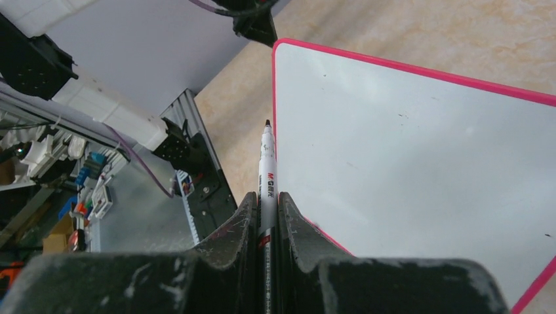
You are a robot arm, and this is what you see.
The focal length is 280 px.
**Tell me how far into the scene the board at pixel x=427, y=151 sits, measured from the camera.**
0.262 meters

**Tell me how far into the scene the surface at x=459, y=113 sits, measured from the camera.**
0.228 meters

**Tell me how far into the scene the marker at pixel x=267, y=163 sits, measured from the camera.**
0.150 meters

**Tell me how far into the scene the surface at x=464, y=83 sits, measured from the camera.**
0.218 meters

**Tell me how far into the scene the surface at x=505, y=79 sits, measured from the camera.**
0.412 meters

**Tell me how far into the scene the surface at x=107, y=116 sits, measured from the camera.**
0.503 meters

